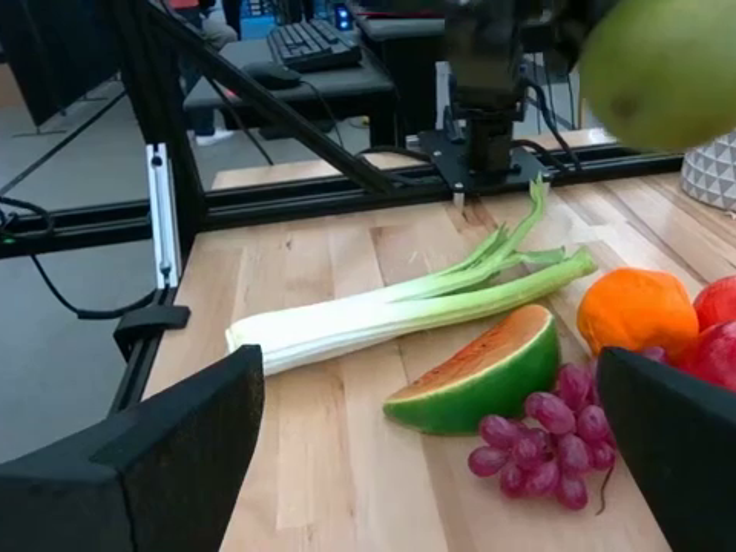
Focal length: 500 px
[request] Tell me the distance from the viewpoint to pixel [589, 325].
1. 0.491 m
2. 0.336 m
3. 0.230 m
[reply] 2. 0.336 m
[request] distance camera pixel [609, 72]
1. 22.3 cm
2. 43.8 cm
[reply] 1. 22.3 cm
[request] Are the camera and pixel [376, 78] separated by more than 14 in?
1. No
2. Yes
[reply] 2. Yes
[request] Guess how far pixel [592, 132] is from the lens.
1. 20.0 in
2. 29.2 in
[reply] 2. 29.2 in
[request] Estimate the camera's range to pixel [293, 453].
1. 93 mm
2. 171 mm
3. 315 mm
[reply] 3. 315 mm
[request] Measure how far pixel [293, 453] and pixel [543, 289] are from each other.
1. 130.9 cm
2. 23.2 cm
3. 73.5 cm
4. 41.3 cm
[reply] 2. 23.2 cm
